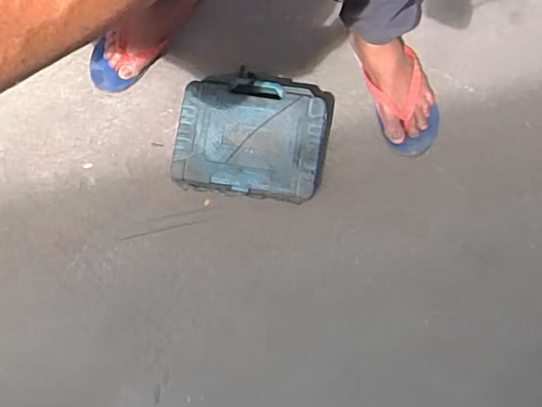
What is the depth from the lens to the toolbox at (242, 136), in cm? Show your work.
Opposite edges: (178, 122), (327, 149)
Real size across the view ≈ 26.4 cm
Size in pixels = √((327 − 178)² + (149 − 122)²) = 151 px
Focal length ≈ 550 px
Depth = focal length × real size ÷ size in pixels = 550 × 26.4 ÷ 151 = 96.2 cm
